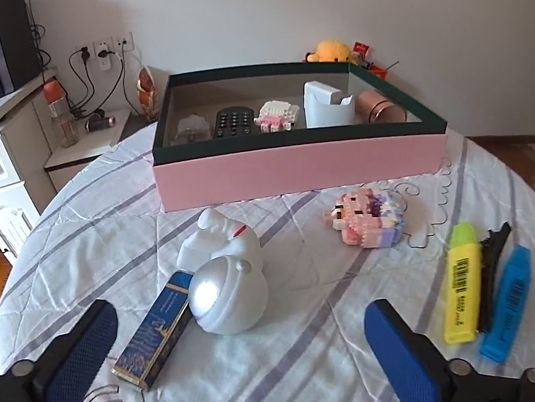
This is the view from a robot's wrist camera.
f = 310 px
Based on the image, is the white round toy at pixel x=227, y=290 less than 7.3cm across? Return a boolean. True
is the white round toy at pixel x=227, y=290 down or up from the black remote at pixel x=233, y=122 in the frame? Down.
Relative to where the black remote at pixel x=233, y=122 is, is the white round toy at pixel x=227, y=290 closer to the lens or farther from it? Closer.
